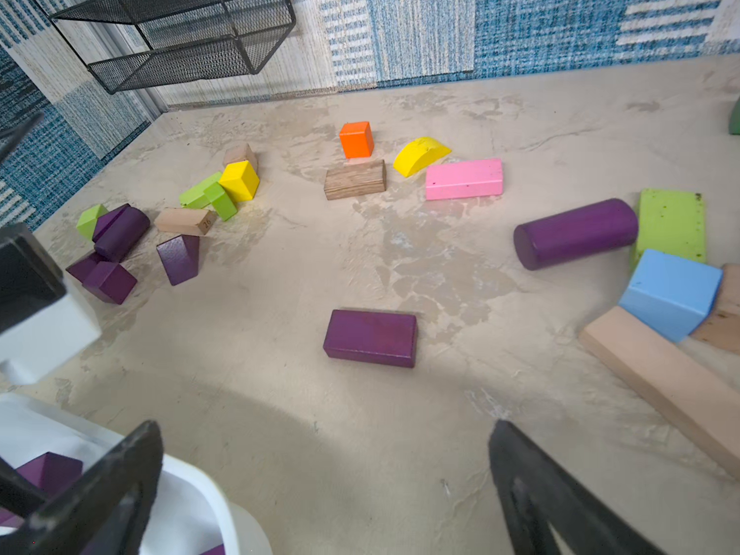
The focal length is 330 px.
Q: What's the horizontal offset of the lime slab from the tool tip in this view? Report lengths in centimeters. Count right as positive.
A: 20.9
Q: Going 21 cm along the direction the fingers point: short of the lime slab still? Yes or no?
A: no
